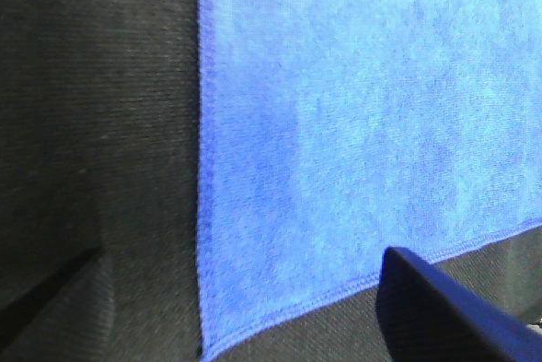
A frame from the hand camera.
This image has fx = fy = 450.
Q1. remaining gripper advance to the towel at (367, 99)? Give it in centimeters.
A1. It's 7.5 cm.

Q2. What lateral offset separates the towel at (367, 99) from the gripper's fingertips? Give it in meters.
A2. 0.049 m to the right to line up with the towel at (367, 99).

